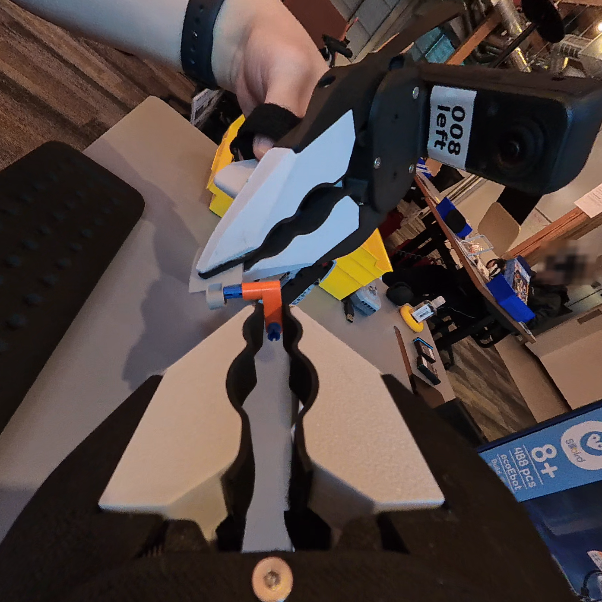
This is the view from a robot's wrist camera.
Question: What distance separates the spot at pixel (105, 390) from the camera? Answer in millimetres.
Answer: 237

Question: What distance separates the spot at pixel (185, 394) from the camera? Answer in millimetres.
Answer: 85

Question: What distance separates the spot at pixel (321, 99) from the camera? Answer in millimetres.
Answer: 164

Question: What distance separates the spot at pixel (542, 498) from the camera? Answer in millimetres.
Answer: 322

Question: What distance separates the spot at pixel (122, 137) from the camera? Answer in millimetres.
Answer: 453

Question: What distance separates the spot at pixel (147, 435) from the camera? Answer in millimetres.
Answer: 72

